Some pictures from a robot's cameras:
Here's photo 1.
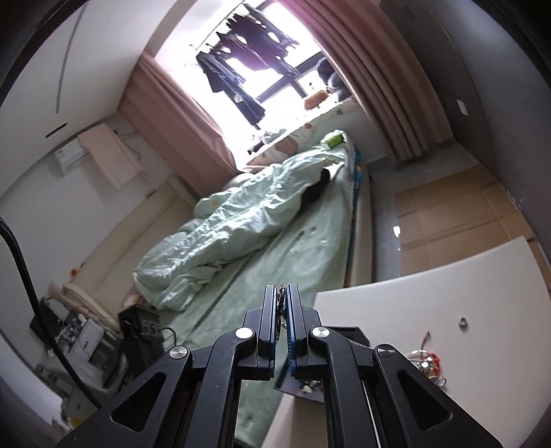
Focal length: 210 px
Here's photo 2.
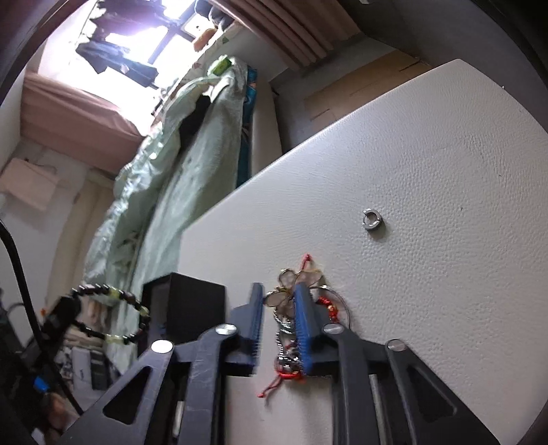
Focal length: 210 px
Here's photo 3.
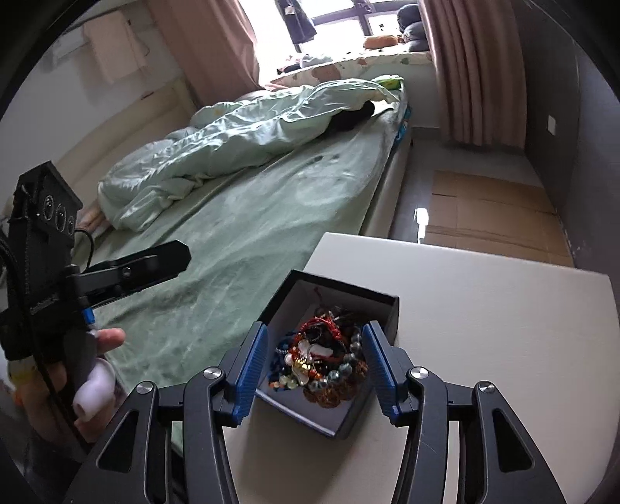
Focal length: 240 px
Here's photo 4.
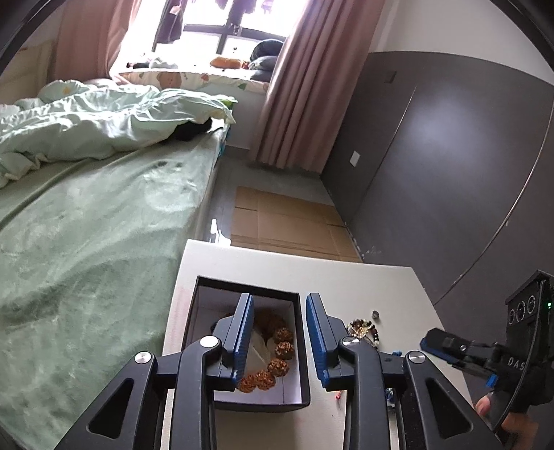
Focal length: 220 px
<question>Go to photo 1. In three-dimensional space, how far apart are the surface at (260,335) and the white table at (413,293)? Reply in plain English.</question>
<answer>Estimated: 0.31 metres.</answer>
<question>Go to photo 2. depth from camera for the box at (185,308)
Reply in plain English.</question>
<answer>Maybe 0.16 metres.</answer>
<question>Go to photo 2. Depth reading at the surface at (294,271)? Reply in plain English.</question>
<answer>Somewhere near 0.15 metres.</answer>
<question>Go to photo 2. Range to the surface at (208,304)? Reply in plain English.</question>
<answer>About 0.18 metres.</answer>
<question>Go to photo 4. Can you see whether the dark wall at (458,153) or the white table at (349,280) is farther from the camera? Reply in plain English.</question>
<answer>The dark wall is further away.</answer>
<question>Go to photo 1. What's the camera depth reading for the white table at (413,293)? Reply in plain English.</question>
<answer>About 0.28 metres.</answer>
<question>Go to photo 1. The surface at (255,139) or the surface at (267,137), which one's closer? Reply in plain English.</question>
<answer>The closer one is the surface at (267,137).</answer>
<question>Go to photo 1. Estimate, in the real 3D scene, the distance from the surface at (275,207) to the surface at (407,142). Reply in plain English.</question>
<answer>Looks like 1.16 metres.</answer>
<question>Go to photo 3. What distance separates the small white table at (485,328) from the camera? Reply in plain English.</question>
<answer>I'd say 0.18 metres.</answer>
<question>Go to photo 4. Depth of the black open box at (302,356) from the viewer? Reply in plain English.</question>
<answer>Maybe 0.17 metres.</answer>
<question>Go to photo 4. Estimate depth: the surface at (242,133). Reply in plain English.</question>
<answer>Its depth is about 1.59 metres.</answer>
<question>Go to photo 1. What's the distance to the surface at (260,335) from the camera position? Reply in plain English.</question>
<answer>Roughly 0.08 metres from the viewpoint.</answer>
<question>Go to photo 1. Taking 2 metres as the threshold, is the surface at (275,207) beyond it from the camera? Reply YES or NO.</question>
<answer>NO</answer>
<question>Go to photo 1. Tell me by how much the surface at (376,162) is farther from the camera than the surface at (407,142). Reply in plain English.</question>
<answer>It's 0.32 metres farther away.</answer>
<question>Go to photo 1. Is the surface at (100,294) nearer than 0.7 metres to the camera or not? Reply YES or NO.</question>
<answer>NO</answer>
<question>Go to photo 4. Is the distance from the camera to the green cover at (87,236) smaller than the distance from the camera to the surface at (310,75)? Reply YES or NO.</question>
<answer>YES</answer>
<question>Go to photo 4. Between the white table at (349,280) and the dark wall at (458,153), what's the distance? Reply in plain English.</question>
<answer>My estimate is 0.71 metres.</answer>
